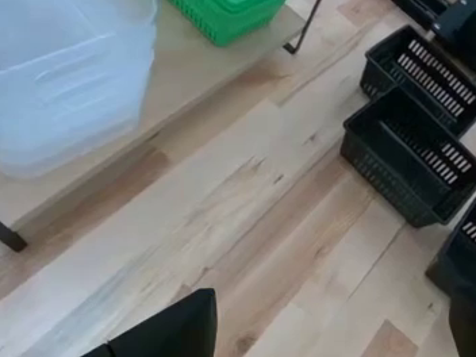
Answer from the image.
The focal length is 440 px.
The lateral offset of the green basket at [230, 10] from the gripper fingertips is 0.072 meters left.
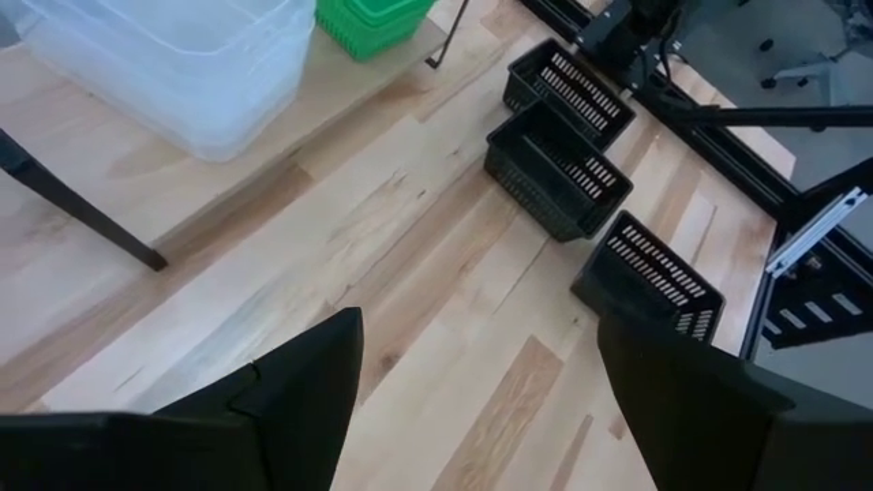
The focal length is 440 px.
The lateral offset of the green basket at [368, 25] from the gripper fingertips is 0.079 meters left.
